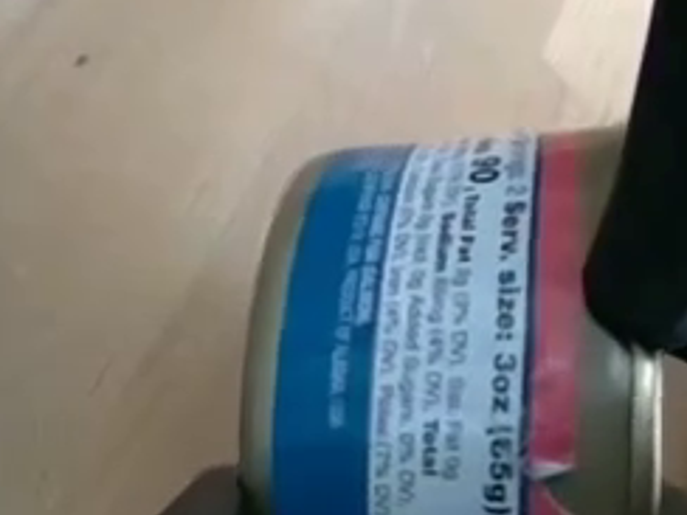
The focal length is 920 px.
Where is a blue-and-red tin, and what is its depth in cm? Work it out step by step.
Position in the image: (432, 431)
Edges: (243, 412), (658, 441)
Span in pixels = sqrt((658 - 243)^2 + (441 - 412)^2) = 416 px
Physical span: about 4.3 cm
Distance from the camera = focal length * physical span / span in pixels = 920 * 4.3 / 416 = 9.5 cm
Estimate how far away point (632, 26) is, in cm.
26.2
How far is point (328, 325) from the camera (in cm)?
9.8
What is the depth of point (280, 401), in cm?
9.9
